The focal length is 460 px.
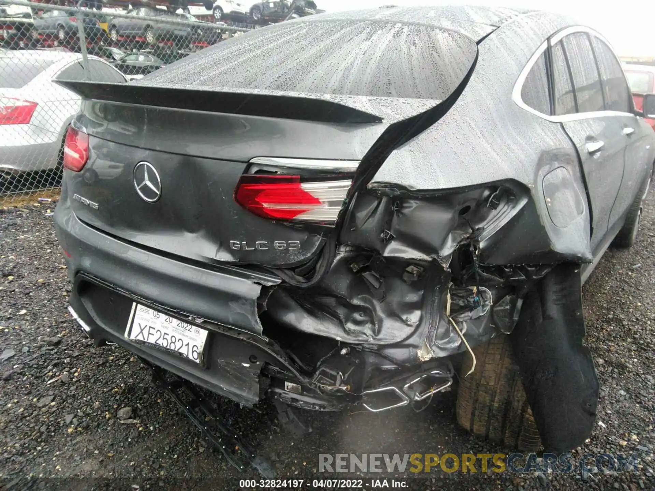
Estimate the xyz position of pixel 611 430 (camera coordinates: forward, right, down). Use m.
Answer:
(2.12, 1.33, 0.86)

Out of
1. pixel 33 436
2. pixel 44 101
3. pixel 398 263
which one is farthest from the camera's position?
pixel 44 101

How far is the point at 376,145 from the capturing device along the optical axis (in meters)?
1.33

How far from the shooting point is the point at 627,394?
7.73ft

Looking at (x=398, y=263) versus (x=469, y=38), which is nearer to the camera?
(x=398, y=263)

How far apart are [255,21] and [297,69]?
15.8m

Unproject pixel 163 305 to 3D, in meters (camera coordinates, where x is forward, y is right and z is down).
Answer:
(1.58, -0.57, 0.21)

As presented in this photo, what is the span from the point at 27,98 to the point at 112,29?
16.0 ft

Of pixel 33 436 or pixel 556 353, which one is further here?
pixel 33 436

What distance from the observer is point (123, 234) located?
170cm

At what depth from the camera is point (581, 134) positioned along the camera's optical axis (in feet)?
6.71

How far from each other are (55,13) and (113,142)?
1013 centimetres

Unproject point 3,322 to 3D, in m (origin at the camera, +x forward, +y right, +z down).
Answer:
(2.82, -2.01, 0.48)

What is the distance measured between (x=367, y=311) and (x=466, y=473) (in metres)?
0.98

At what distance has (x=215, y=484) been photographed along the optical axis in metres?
1.81

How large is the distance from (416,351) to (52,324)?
7.95 ft

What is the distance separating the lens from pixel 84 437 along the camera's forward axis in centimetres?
201

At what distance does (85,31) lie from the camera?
7.07 metres

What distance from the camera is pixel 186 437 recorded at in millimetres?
2027

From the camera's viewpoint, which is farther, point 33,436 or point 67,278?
point 67,278

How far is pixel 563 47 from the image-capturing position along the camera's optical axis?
221 centimetres

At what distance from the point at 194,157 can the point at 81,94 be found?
72cm

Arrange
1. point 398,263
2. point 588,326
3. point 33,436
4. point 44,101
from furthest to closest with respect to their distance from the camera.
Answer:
1. point 44,101
2. point 588,326
3. point 33,436
4. point 398,263
